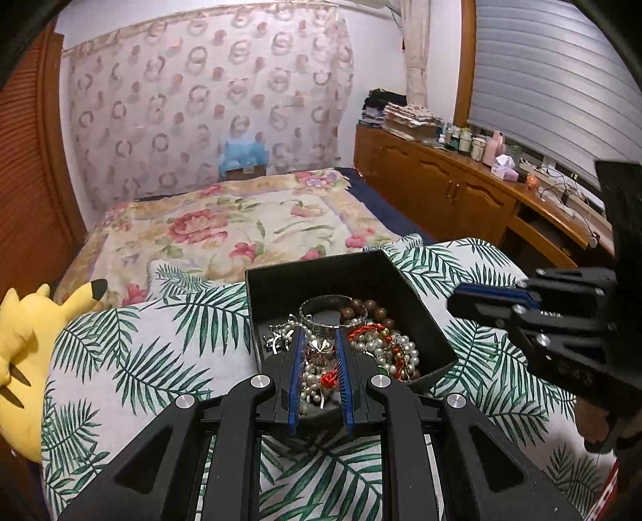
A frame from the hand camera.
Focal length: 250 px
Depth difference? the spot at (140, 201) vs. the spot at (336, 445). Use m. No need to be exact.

0.86 m.

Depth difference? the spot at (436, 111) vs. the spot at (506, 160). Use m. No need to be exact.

0.58 m.

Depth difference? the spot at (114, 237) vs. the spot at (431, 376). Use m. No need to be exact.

0.64 m.

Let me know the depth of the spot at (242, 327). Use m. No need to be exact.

0.22 m.

